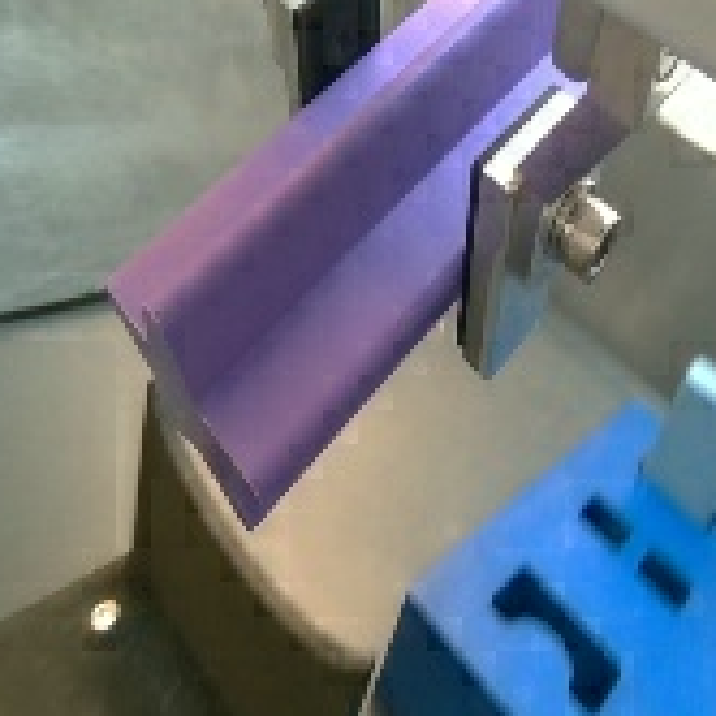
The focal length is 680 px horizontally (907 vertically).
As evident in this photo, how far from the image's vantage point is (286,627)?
22.2cm

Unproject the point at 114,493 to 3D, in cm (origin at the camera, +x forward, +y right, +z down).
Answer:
(32.0, -11.5, 4.8)

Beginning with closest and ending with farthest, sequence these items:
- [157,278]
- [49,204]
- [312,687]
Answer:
[157,278] < [312,687] < [49,204]

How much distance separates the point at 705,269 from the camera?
52.1 cm

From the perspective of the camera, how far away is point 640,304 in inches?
21.69

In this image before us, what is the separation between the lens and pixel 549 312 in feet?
1.951

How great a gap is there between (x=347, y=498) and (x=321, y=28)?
0.256 m

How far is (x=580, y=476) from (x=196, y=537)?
200 mm

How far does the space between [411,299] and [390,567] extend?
0.235m

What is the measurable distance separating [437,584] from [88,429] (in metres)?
0.188

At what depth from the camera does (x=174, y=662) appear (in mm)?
262

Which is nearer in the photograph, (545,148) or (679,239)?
(545,148)

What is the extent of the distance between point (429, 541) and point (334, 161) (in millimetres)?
264

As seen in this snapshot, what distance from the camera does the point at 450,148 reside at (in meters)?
0.138

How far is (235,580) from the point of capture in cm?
23.8

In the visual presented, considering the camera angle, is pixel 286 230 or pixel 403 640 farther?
pixel 403 640

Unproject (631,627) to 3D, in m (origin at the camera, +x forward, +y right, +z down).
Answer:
(0.282, 0.117, 0.087)

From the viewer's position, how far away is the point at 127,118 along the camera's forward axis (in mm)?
442

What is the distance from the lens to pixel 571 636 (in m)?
0.278

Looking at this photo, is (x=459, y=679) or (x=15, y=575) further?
(x=15, y=575)

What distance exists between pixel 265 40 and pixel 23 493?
0.337 m

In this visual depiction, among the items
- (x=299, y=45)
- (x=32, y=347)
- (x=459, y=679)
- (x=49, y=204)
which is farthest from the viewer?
(x=49, y=204)

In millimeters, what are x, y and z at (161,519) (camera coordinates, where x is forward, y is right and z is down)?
(267, -77, 48)
